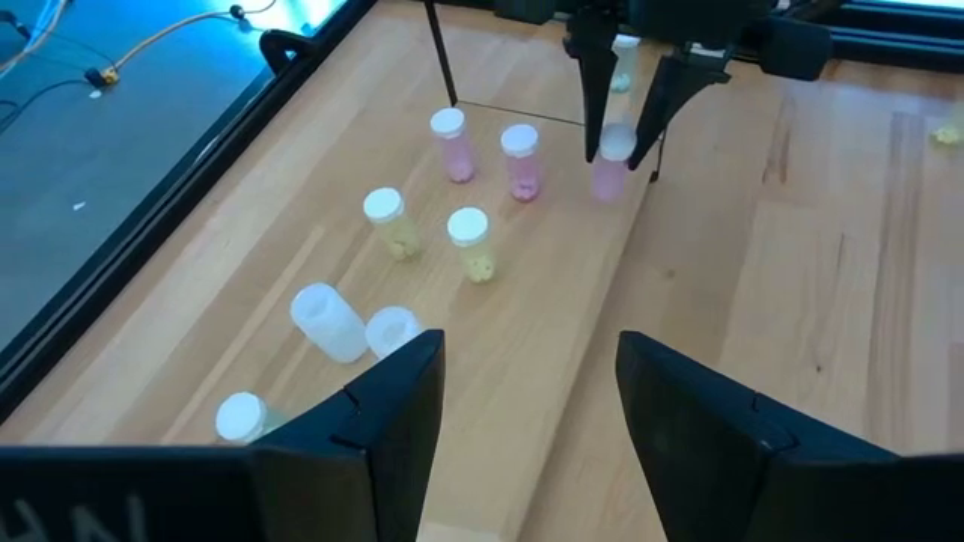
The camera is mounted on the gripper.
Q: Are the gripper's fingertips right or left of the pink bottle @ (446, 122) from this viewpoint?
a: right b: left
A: a
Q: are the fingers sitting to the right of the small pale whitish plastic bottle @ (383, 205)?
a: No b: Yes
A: b
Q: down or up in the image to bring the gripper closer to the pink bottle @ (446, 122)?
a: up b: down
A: a
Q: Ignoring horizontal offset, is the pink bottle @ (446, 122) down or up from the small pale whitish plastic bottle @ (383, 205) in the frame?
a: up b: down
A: a
